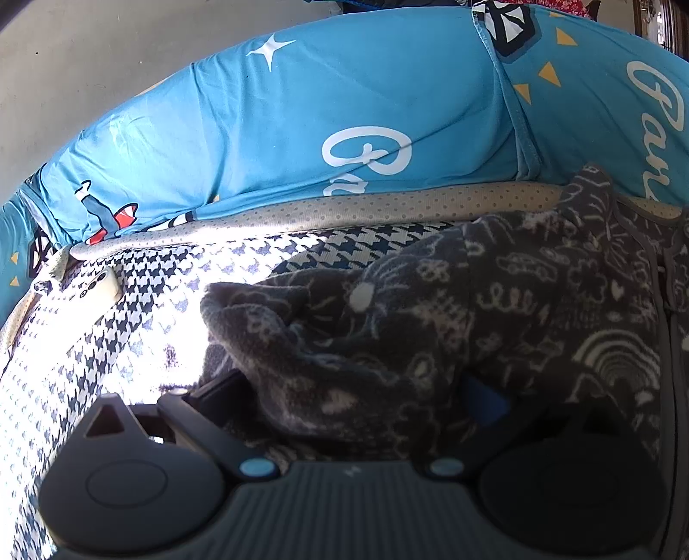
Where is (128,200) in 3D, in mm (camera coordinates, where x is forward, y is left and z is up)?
(329, 289, 126)

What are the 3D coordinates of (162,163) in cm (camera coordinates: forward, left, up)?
(29.2, 21.3, 15.1)

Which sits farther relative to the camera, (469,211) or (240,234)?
(240,234)

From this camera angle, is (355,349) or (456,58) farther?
(456,58)

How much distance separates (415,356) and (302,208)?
18.9 cm

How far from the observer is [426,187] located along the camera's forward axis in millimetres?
250

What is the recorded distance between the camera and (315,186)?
27.5 cm

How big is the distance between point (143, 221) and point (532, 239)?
1.355 feet

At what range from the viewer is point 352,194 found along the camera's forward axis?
263 mm

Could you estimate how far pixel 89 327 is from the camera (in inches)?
9.74

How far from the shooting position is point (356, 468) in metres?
0.06

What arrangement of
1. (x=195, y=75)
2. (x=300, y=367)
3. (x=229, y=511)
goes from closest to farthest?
(x=229, y=511) < (x=300, y=367) < (x=195, y=75)

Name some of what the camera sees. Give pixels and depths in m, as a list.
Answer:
- pale phone [97,292]: 0.271 m
- black-and-white houndstooth seat cover [141,302]: 0.252 m

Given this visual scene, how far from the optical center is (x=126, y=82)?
1.685 ft

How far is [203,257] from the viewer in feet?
0.89

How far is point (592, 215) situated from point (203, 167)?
0.34m

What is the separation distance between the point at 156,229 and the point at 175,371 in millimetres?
198

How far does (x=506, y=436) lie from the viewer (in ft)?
0.22
